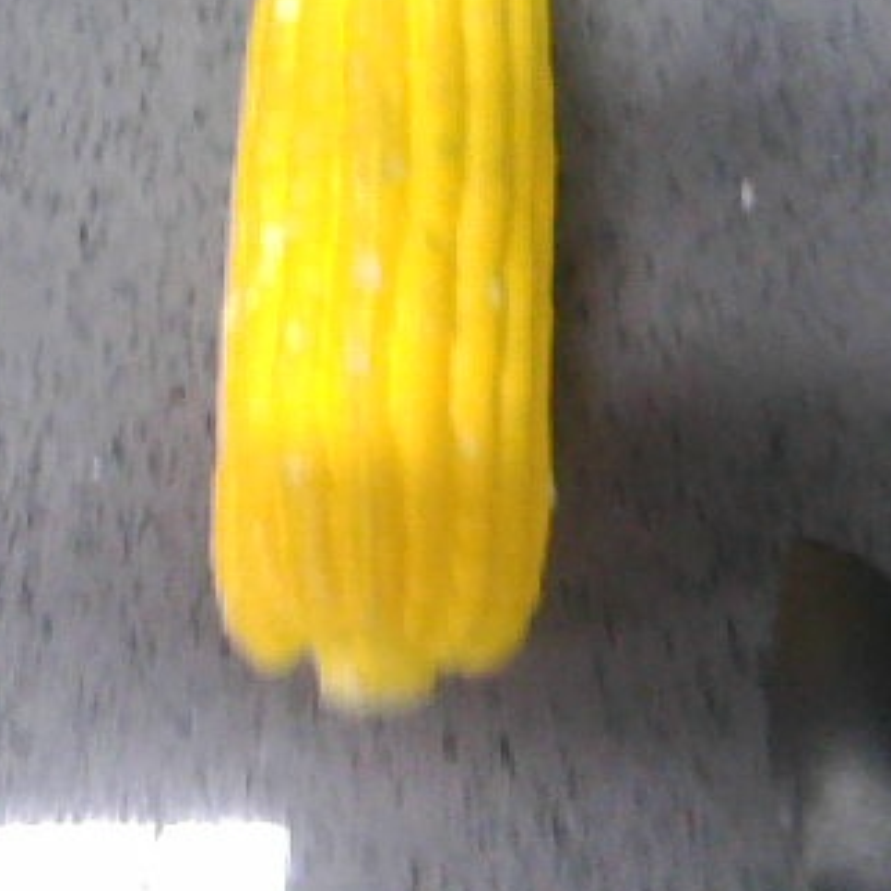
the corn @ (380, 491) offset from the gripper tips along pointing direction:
7.0 cm
